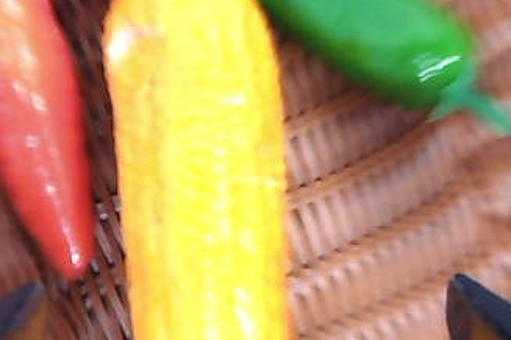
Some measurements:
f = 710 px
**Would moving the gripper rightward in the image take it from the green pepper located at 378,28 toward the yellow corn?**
no

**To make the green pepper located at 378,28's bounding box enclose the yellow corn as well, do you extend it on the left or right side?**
left

